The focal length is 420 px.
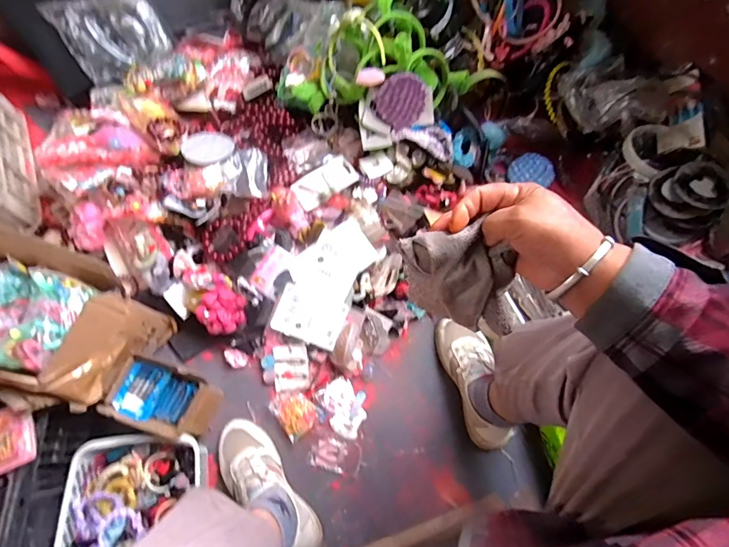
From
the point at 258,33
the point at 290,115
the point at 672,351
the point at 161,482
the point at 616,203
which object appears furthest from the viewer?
the point at 258,33

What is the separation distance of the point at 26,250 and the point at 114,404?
0.26 m

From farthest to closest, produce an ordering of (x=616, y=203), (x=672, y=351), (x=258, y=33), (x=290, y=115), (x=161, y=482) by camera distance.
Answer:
(x=258, y=33) > (x=290, y=115) > (x=616, y=203) > (x=161, y=482) > (x=672, y=351)

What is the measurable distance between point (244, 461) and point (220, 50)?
910 millimetres

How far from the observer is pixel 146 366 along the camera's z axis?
684mm

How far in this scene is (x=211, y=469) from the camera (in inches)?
28.07

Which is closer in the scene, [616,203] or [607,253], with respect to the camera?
[607,253]

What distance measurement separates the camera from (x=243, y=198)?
0.80m

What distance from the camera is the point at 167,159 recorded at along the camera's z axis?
0.81 meters

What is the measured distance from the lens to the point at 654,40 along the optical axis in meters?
0.97

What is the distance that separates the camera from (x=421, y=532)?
672 millimetres

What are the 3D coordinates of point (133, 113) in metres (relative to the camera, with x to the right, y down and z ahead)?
(-0.479, -0.332, 0.861)

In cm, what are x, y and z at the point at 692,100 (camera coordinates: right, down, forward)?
(67.6, -35.7, 85.6)

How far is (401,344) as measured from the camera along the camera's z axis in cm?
82.0

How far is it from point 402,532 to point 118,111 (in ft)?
3.17

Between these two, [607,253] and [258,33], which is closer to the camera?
[607,253]

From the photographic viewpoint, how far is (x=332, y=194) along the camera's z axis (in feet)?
2.75

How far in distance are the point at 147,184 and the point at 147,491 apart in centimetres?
52.9

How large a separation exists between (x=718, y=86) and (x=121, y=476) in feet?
4.47

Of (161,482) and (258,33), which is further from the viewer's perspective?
(258,33)

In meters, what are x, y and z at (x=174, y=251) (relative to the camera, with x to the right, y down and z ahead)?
(-0.361, -0.041, 0.789)

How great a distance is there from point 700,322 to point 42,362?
27.24 inches

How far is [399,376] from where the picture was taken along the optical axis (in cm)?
79.5
